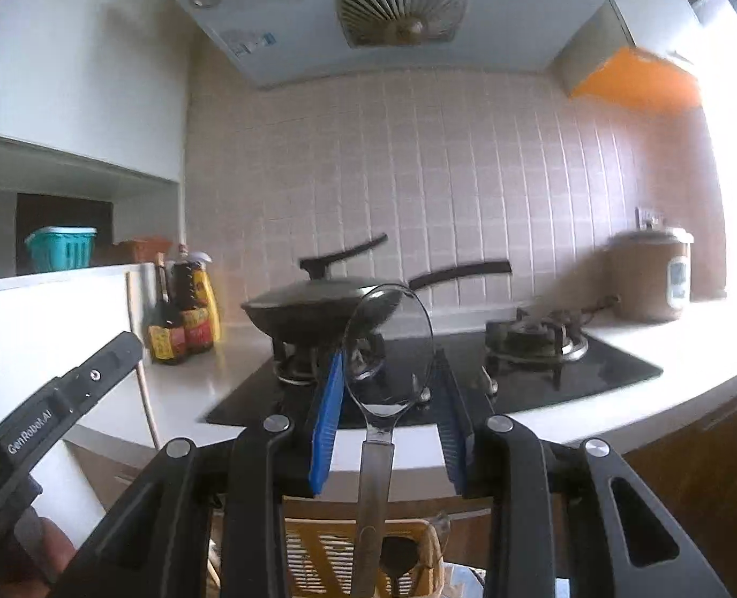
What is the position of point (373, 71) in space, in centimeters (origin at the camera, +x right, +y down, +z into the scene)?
(0.5, -66.3, 79.8)

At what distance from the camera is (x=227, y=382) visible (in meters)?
0.589

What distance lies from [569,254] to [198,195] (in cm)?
113.8

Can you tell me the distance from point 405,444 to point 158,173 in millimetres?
923

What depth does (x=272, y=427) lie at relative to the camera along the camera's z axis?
80 millimetres

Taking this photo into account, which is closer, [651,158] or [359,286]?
[359,286]

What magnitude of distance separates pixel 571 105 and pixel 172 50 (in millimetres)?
1293

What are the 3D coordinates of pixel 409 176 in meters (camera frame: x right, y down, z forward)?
(0.108, -0.331, 0.841)

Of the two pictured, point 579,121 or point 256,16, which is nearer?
point 256,16

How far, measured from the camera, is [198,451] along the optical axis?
0.239ft

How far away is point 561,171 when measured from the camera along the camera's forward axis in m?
0.800

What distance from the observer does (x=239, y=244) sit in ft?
2.958

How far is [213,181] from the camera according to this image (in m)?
0.879

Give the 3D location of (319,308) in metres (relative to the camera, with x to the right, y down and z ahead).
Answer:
(-0.074, 0.014, 0.491)

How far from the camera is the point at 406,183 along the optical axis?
0.845m

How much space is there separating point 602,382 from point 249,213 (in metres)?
0.935

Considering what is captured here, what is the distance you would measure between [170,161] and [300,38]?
0.521m

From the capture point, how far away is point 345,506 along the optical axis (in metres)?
0.319

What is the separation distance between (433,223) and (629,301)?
594 millimetres

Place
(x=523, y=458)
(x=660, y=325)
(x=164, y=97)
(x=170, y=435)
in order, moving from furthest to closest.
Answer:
1. (x=164, y=97)
2. (x=660, y=325)
3. (x=170, y=435)
4. (x=523, y=458)

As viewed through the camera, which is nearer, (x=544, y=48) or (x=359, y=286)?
(x=359, y=286)

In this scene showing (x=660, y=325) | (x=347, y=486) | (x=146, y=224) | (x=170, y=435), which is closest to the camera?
(x=347, y=486)

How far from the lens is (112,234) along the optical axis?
0.901 m
